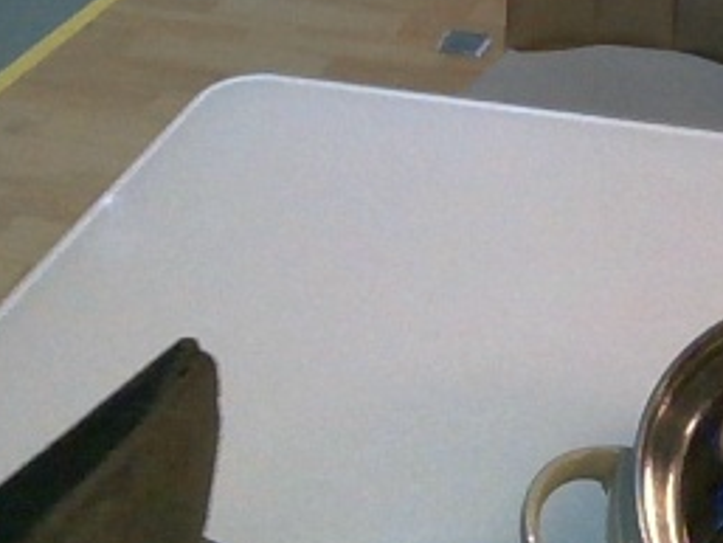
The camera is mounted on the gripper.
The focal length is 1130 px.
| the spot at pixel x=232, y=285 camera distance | 723mm |
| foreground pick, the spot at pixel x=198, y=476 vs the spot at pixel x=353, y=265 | the spot at pixel x=198, y=476 |
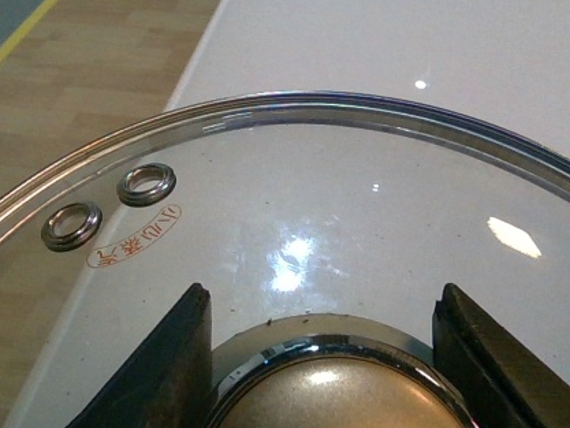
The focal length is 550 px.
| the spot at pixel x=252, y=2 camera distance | 600mm |
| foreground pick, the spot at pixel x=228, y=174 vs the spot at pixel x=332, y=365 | the spot at pixel x=332, y=365 |
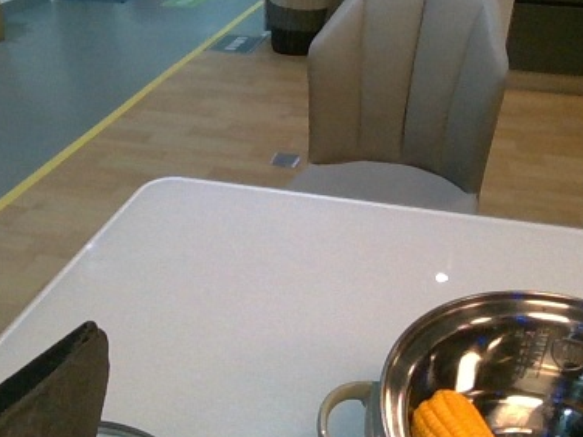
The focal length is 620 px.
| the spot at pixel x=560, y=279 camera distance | 736mm |
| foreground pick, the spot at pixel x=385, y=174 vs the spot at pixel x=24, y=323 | the spot at pixel x=24, y=323 |
